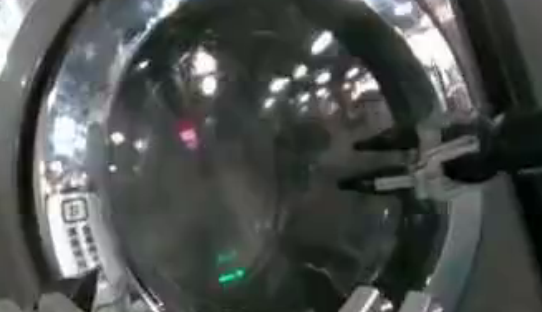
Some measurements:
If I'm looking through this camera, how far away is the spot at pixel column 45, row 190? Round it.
0.52 m, roughly.
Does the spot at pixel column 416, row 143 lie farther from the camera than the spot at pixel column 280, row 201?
no
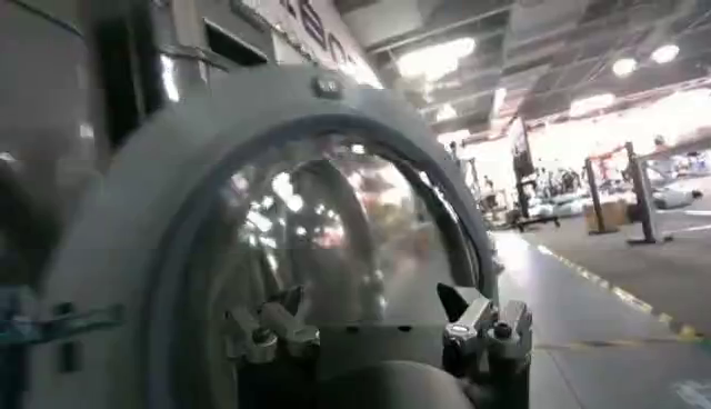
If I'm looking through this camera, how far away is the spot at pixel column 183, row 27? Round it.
0.46 m, roughly.
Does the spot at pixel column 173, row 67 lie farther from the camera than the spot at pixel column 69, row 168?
yes
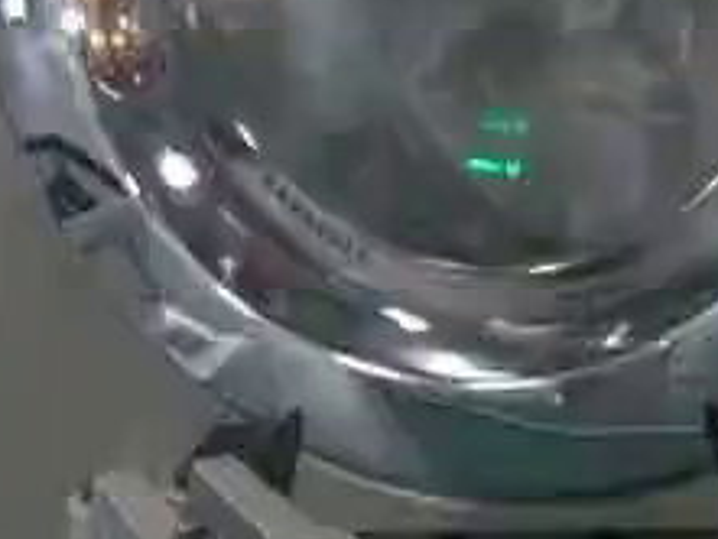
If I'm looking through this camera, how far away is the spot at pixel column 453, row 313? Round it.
0.58 m, roughly.
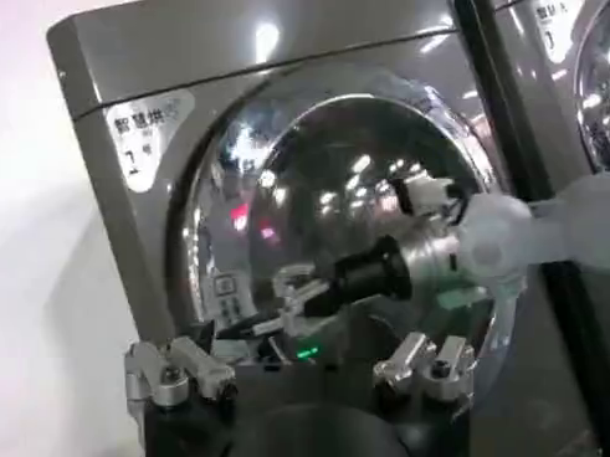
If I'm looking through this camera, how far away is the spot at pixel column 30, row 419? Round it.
1.14 m, roughly.
